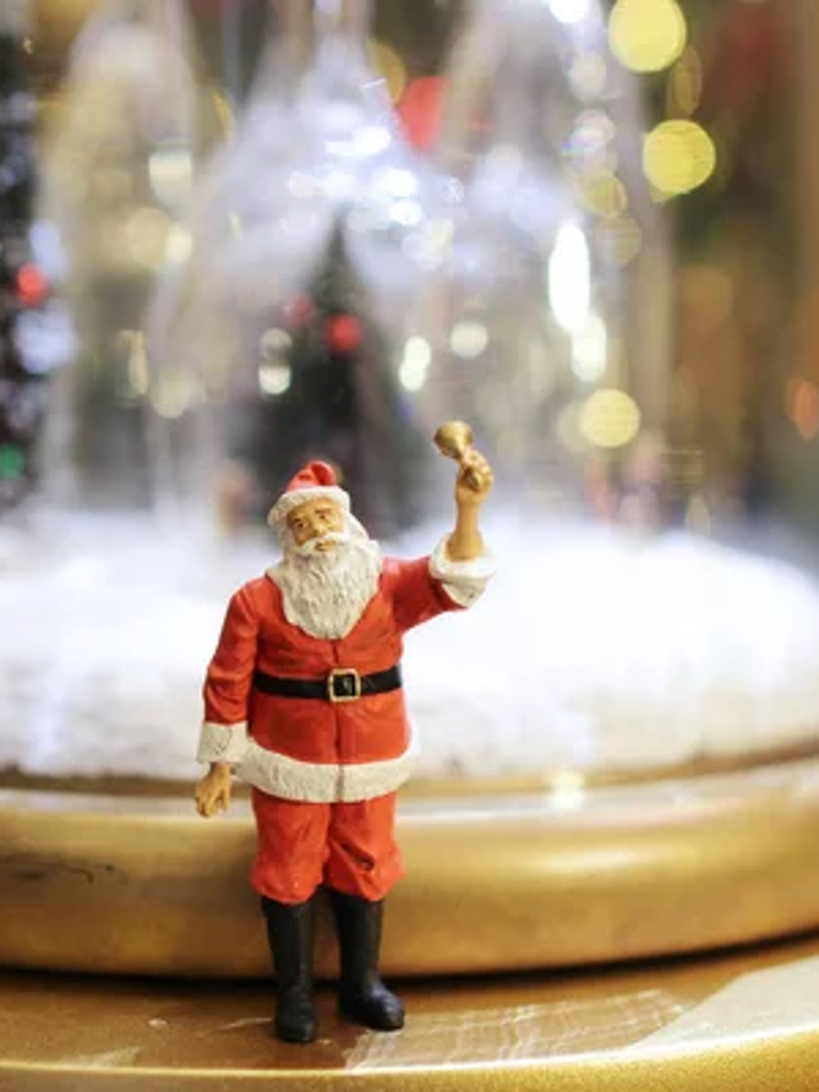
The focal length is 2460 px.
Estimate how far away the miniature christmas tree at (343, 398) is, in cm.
39.7
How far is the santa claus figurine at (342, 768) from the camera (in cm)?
32.0
